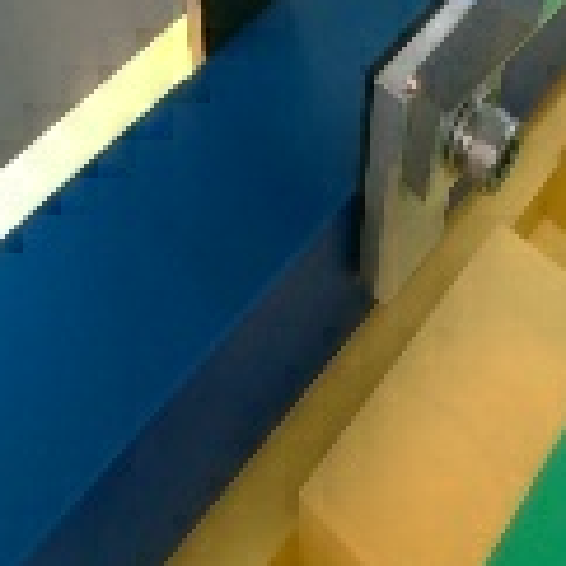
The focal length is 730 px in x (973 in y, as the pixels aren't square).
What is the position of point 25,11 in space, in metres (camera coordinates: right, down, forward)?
(-0.104, -0.082, 0.297)

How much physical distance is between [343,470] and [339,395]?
1.9cm

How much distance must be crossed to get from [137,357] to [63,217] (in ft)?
0.09

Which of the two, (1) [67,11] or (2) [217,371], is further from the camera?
(1) [67,11]

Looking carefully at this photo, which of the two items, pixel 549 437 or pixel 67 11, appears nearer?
pixel 549 437

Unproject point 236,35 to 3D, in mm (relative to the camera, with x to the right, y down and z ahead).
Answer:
(-10, -40, 159)

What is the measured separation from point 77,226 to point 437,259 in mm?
84

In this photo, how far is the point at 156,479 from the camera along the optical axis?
0.409 ft

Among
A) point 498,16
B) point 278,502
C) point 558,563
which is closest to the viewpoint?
point 558,563

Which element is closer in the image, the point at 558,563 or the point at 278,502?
the point at 558,563

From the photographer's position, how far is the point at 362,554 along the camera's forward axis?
0.429 ft

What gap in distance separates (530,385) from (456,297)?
0.071 ft

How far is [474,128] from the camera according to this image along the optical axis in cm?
12.2

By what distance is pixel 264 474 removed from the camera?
14.7cm

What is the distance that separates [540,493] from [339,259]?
0.05 metres

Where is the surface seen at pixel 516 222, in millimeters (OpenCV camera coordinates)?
(58, -11, 181)

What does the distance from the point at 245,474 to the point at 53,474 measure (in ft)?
0.15

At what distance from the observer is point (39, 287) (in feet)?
0.41

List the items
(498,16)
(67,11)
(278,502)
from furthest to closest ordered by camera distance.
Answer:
(67,11) → (278,502) → (498,16)

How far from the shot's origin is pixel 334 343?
0.16 meters

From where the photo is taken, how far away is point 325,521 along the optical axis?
0.14 meters

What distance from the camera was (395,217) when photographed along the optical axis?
0.14m

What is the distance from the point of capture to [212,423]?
13.2cm
